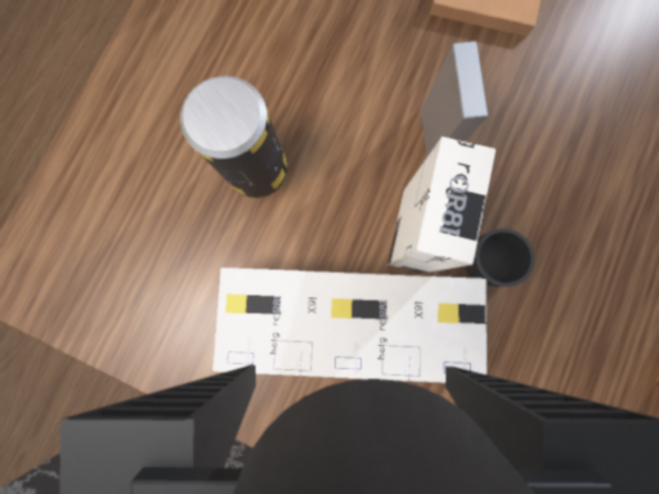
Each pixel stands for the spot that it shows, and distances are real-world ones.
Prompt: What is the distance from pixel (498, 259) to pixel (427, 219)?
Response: 6.7 in

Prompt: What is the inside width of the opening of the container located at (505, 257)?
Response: 1.9 in

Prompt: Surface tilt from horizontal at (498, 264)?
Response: 0°

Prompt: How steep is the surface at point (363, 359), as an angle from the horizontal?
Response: 0°

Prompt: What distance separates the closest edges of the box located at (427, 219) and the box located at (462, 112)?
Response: 1.3 in

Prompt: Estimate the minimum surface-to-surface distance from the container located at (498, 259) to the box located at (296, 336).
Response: 0.3 in

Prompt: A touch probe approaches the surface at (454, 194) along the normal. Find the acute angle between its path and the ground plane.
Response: 90°

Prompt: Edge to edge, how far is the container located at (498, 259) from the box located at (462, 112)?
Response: 3.4 in

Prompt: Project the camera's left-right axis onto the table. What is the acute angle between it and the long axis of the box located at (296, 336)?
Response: 2°

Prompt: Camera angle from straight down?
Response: 7°

